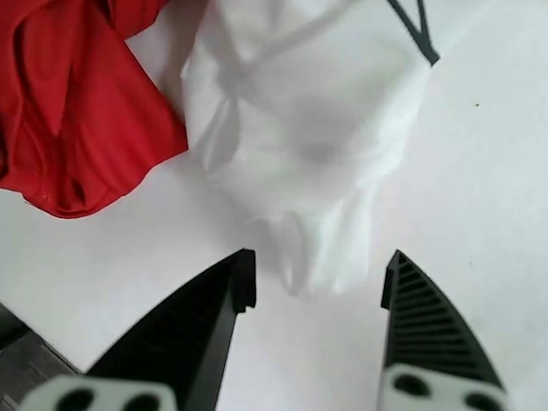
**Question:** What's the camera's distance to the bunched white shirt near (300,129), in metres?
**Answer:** 0.143 m

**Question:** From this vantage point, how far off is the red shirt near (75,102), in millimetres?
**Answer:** 175 mm

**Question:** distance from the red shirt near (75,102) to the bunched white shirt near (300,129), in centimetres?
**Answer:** 10.4 cm

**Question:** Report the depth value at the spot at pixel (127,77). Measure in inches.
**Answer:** 6.7 in

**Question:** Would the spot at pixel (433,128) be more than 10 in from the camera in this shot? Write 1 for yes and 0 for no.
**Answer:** 0

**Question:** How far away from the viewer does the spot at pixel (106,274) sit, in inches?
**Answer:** 8.3 in

